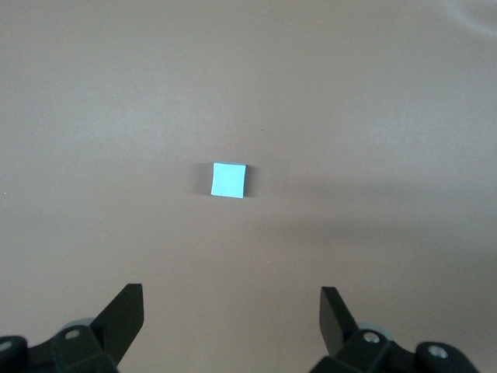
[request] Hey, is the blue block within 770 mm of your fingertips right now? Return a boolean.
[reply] True
